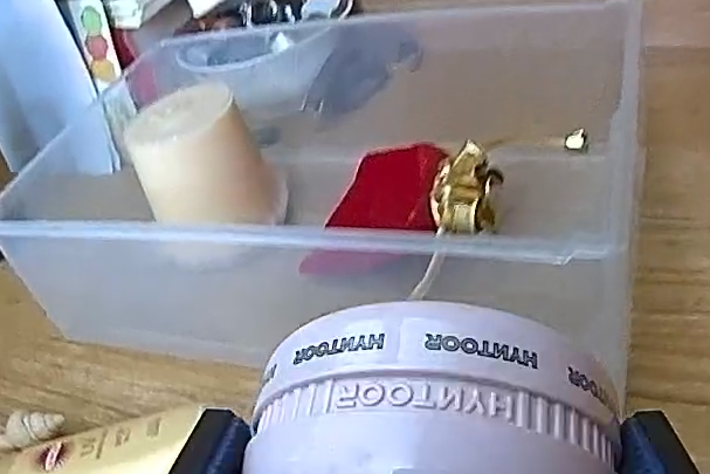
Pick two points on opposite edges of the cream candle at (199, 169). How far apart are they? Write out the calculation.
True size ≈ 5.5 cm
Endpoints: (145, 195), (256, 143)
Size in pixels = √((256 − 145)² + (195 − 143)²) = 123 px
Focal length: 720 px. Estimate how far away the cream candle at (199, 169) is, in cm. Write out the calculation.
Distance = focal length × true size ÷ size in pixels = 720 × 5.5 ÷ 123 = 32.2 cm
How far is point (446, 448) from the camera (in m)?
0.090
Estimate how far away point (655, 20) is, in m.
0.398
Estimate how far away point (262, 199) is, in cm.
32.4
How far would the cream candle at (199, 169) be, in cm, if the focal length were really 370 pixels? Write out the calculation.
Distance = focal length × true size ÷ size in pixels = 370 × 5.5 ÷ 123 = 16.5 cm
